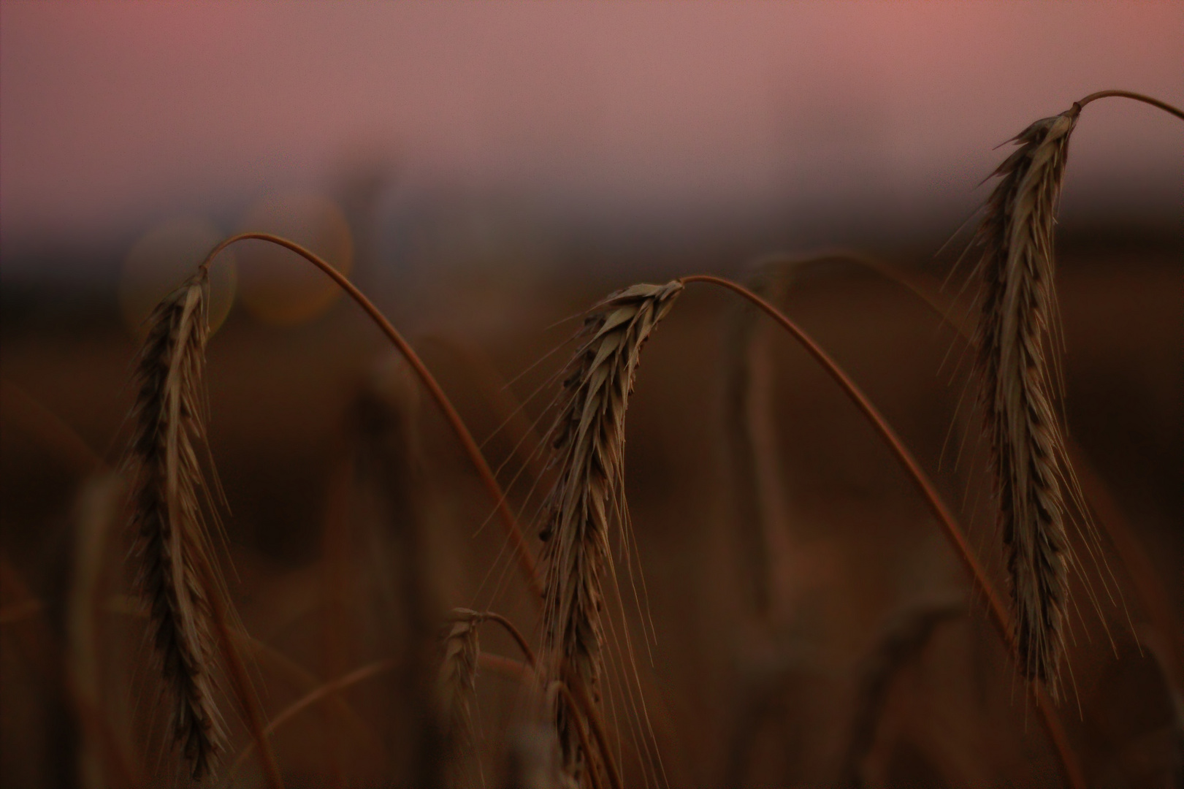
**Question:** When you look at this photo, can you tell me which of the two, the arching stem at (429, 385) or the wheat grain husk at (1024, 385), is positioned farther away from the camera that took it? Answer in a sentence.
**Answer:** That would be the arching stem.

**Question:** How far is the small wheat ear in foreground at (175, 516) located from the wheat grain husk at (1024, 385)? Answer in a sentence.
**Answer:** My estimate is 14.8 cm.

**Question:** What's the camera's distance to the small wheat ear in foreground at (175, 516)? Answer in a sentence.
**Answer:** I'd say 18.1 cm.

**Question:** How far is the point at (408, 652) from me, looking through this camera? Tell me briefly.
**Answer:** Depth: 19.0 cm.

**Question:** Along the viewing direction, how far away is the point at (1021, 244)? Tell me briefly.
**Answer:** Roughly 18.4 cm from the viewpoint.

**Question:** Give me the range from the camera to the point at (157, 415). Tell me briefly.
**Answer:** Estimated at 18.6 cm.

